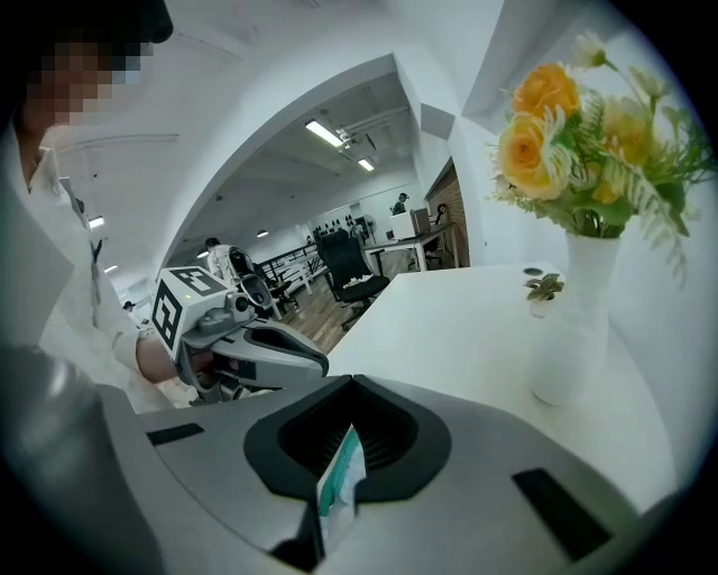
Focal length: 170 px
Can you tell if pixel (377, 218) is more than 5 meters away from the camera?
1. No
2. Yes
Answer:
1
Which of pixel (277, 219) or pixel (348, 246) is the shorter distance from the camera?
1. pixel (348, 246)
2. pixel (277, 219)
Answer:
1
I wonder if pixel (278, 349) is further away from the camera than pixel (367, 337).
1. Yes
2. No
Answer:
2
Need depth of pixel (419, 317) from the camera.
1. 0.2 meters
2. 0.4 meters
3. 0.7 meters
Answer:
2
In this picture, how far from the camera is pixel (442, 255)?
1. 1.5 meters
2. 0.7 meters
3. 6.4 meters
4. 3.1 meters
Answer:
4
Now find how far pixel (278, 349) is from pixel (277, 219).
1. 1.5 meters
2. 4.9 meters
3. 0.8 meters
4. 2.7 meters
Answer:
2
